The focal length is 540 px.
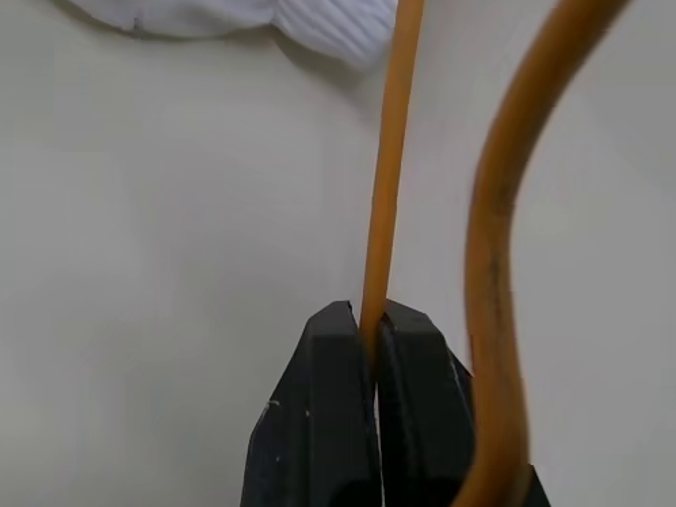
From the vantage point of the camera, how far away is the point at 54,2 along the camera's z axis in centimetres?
11.7

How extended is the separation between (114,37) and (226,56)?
2.6cm

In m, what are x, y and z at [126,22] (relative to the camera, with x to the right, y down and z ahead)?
(-0.047, -0.052, 0.117)

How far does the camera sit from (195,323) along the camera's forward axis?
11.1 cm

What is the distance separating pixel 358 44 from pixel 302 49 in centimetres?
1.5

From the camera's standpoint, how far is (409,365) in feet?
0.23

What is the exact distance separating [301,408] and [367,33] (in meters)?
0.10

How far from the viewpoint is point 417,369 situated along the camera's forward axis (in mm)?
70

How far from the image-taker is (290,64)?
5.31 inches

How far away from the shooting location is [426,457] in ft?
0.20

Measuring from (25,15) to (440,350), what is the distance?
11.5cm

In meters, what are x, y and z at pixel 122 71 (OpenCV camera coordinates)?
(-0.050, -0.042, 0.121)

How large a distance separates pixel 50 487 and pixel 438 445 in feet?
0.26

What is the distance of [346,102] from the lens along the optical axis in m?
0.14

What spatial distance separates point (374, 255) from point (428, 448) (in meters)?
0.04

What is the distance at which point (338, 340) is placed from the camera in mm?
74

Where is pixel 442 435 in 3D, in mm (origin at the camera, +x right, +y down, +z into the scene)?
(12, 21, 63)

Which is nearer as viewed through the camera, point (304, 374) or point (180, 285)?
point (304, 374)

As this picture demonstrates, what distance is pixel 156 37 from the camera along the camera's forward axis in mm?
124
